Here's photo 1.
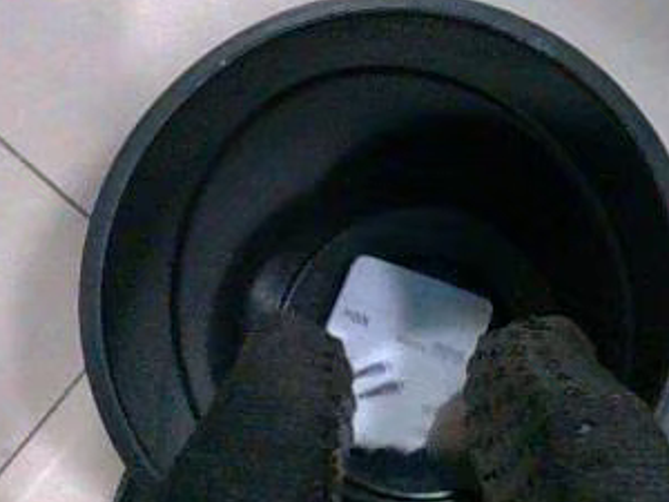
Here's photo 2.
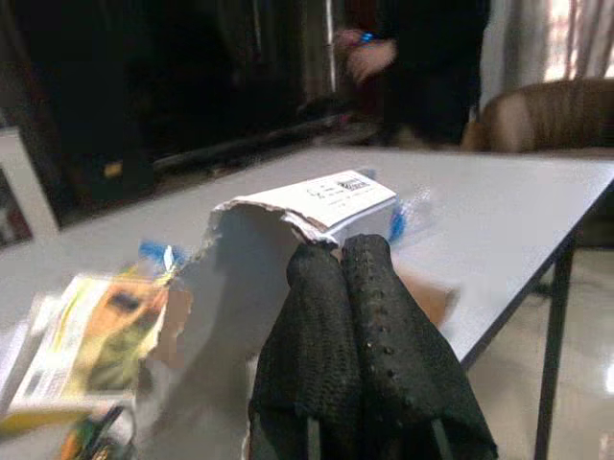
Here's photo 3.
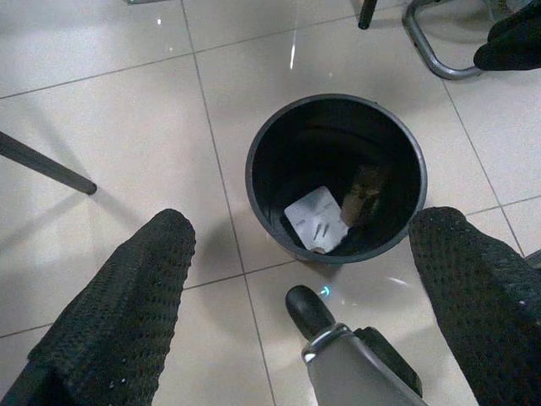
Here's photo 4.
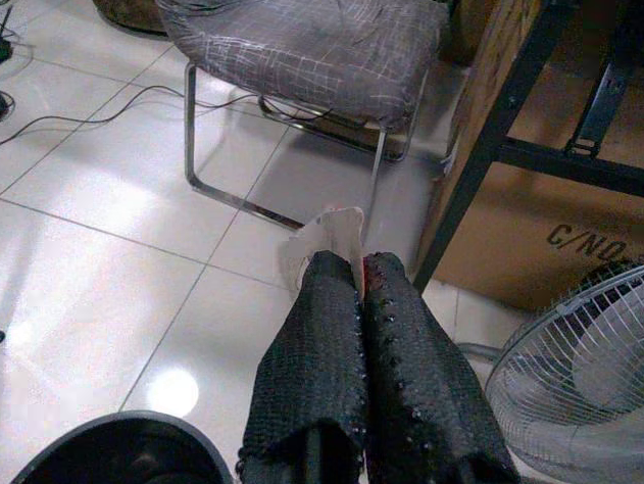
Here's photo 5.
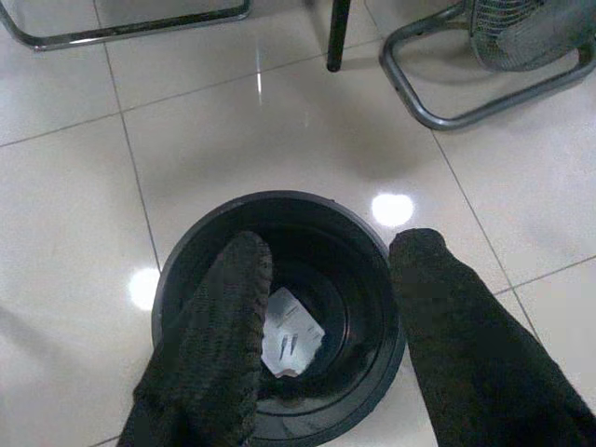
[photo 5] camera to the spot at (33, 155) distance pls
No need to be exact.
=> 69 cm
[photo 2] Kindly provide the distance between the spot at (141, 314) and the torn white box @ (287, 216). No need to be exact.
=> 22 cm
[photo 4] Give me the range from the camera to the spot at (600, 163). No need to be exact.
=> 45 cm
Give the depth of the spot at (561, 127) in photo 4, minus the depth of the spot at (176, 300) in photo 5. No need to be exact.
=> 15 cm
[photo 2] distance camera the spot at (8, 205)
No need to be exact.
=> 81 cm
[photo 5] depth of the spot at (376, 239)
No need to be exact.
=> 40 cm
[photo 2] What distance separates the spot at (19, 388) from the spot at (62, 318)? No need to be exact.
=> 6 cm
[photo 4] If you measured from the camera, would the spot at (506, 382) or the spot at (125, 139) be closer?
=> The spot at (506, 382)
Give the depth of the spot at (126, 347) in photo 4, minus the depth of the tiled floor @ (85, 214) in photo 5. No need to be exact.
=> 13 cm
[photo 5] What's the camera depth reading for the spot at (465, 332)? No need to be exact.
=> 7 cm
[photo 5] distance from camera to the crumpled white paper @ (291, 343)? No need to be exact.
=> 57 cm
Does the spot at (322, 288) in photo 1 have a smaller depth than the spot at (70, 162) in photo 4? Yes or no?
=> Yes
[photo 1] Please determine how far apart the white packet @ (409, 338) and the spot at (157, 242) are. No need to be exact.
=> 21 cm
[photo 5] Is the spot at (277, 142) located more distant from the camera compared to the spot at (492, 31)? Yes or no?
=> Yes
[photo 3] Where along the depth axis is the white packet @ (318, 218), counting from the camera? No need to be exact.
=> 68 cm
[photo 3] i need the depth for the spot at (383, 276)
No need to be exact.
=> 67 cm
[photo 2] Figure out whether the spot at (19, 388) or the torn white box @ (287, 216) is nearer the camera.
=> The torn white box @ (287, 216)
